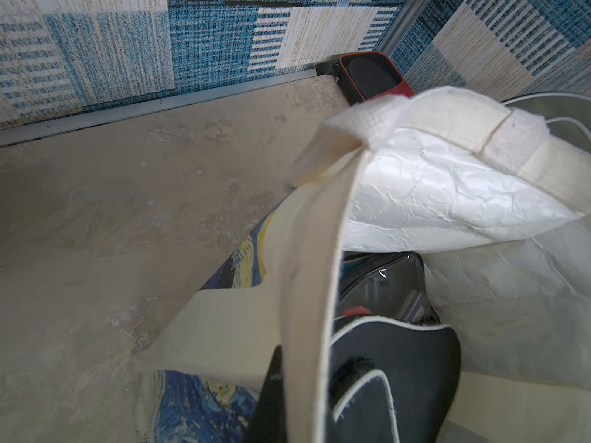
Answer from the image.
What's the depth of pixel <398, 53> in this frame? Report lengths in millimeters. About 670mm.
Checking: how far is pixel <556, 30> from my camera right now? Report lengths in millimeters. About 434mm.
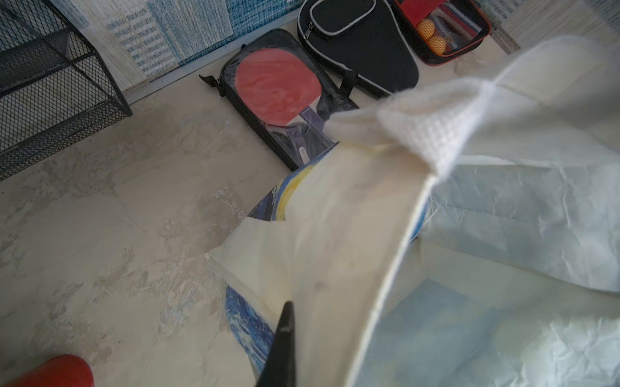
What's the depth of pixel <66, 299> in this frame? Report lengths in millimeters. About 330mm.
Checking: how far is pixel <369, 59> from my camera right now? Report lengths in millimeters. About 427mm.
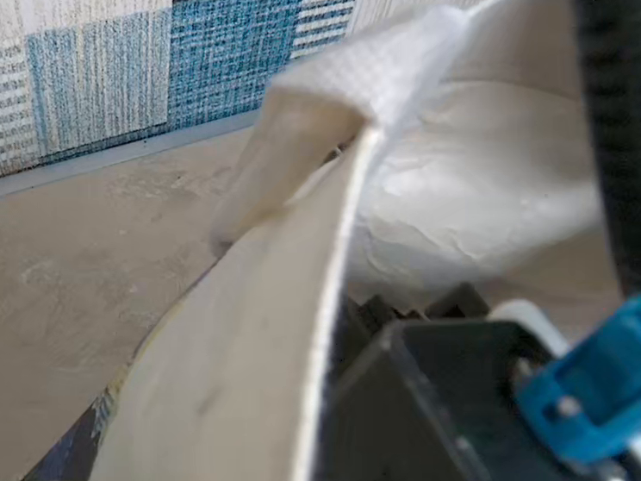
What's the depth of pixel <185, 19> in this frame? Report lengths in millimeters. About 496mm.
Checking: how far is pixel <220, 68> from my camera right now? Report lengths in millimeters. About 555mm.
